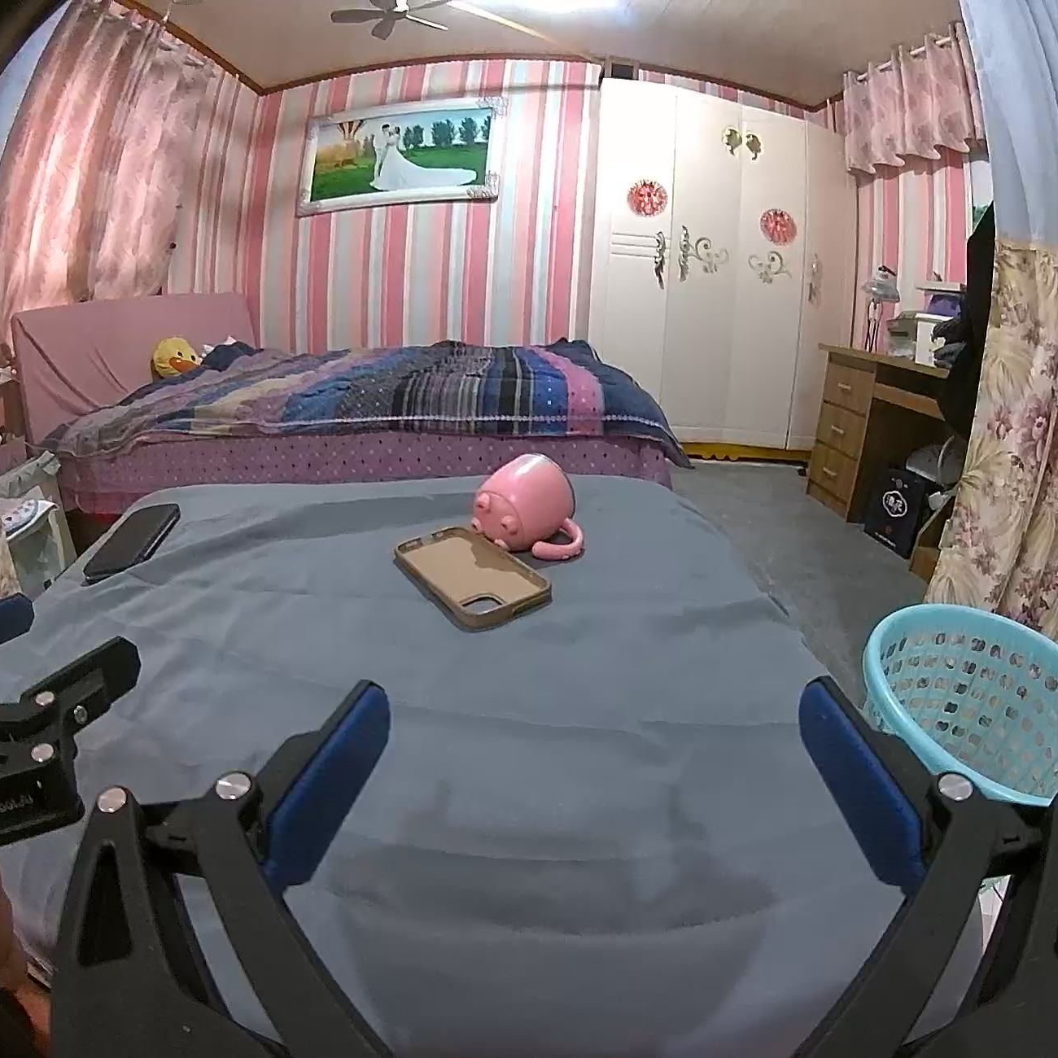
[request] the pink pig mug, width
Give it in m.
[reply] about 0.090 m
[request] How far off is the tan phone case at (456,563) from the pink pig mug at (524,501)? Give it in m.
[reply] about 0.077 m
